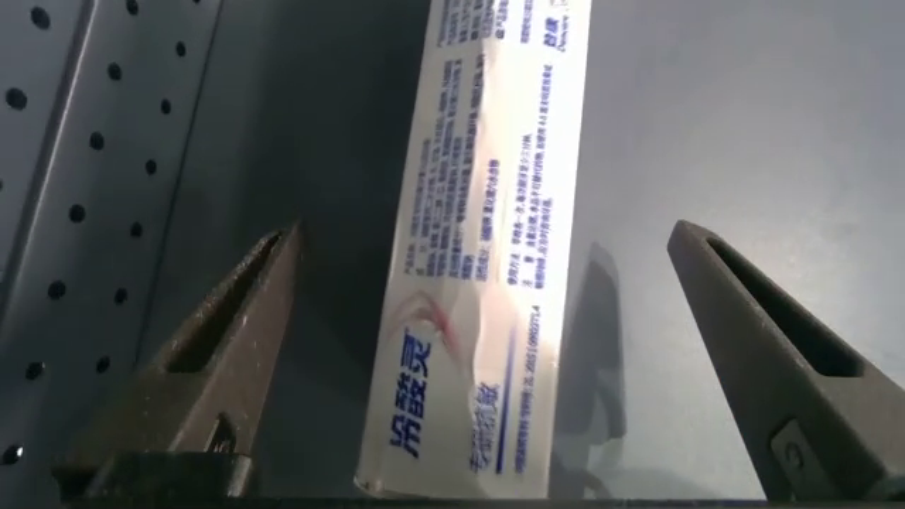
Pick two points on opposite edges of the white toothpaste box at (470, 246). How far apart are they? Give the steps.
Physical size ≈ 3.9 cm
Edges: (395, 240), (567, 255)
Size in pixels = sqrt((567 - 395)^2 + (255 - 240)^2) = 173 px
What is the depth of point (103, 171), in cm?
15.0
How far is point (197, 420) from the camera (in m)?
0.070
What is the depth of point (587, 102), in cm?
16.5
